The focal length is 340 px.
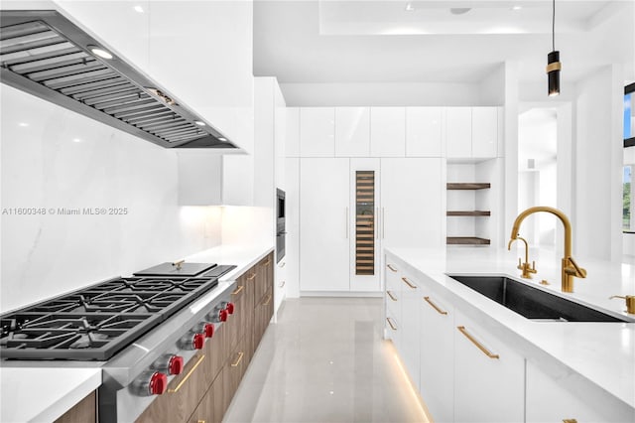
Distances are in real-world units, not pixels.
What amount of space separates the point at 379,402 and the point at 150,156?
2075 millimetres

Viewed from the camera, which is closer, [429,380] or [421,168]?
[429,380]

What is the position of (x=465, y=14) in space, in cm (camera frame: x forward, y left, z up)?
(367, -159, 211)

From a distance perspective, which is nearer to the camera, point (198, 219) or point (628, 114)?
point (198, 219)

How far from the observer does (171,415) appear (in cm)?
108

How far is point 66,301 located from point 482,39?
14.3ft

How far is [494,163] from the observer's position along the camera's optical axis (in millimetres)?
4473

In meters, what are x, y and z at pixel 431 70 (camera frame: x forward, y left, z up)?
(4.60, -1.53, 1.90)

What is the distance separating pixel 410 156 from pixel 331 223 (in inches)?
53.6

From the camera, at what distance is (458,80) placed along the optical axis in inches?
196

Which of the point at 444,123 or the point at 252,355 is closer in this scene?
the point at 252,355

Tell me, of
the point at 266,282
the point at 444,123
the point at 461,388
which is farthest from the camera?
the point at 444,123

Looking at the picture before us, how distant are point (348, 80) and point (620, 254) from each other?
4.35 metres

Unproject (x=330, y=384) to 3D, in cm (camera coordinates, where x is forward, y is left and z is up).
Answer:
(231, -9, -117)

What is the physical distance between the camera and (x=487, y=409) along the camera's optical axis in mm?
1087

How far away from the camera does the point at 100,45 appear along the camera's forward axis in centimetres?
86

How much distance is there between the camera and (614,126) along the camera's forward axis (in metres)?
4.50

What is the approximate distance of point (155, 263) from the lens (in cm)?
221

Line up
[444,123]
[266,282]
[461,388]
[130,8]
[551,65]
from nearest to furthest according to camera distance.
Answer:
[130,8]
[461,388]
[551,65]
[266,282]
[444,123]

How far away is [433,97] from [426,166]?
1.25 m

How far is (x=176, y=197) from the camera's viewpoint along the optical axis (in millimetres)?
2523

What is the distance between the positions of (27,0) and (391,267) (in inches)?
99.3

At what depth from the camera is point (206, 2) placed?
1.50 meters
